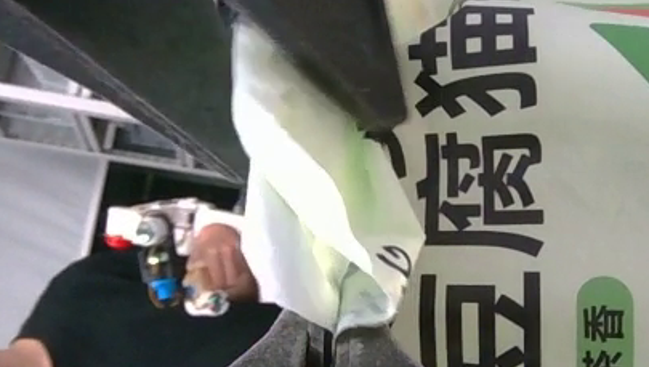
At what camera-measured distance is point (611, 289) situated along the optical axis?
0.135 m

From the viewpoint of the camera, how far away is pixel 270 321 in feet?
3.845

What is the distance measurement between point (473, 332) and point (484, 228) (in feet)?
0.070

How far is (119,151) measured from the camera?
95.41 inches

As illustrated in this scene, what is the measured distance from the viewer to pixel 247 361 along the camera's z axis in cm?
9.6

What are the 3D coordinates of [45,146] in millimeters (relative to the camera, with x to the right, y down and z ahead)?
(-946, -124, 2433)

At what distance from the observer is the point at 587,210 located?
140mm

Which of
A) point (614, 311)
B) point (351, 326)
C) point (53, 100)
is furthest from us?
point (53, 100)

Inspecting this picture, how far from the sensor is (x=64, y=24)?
14.0 centimetres

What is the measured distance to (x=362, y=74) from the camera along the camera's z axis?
0.127 meters

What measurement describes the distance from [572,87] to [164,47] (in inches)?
3.51

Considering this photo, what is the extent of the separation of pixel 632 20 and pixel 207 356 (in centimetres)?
108.4

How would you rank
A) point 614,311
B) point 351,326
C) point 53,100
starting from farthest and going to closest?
point 53,100 → point 614,311 → point 351,326

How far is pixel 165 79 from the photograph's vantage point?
0.510 feet

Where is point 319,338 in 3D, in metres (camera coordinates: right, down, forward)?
(-0.001, 0.024, 0.105)

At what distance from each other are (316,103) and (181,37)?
49 mm

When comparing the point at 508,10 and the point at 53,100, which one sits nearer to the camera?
the point at 508,10

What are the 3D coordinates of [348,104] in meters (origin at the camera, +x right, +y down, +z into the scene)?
(0.005, -0.015, 0.132)

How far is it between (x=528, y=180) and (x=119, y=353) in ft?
3.692

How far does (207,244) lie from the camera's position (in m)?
0.983

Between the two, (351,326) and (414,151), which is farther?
(414,151)

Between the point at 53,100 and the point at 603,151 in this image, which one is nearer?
the point at 603,151

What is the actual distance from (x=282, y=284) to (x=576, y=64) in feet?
0.255
